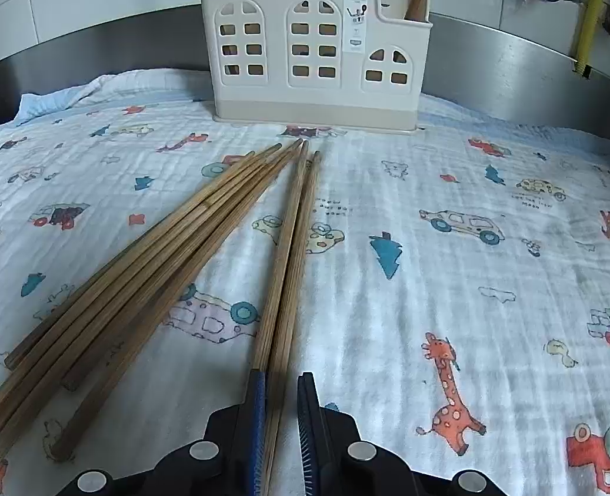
* **pixel (27, 319) distance from viewpoint:** 14.8 centimeters
* **farther from viewpoint pixel (262, 106) vs pixel (11, 474):** pixel (262, 106)
* **nearer item, pixel (434, 105) vs pixel (251, 85):** pixel (251, 85)
